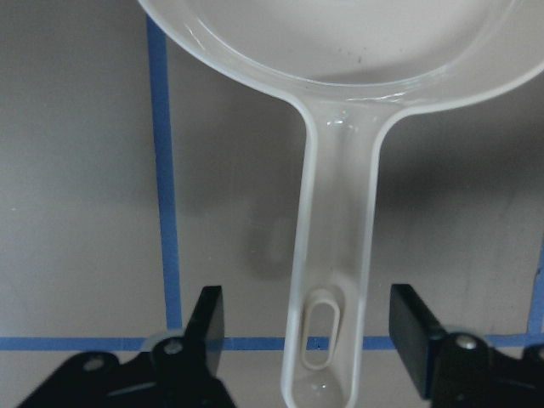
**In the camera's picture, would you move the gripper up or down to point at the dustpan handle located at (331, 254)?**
Up

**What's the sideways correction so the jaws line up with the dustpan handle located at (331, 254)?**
1.1 cm right

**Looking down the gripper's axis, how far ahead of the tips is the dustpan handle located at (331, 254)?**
1.7 cm

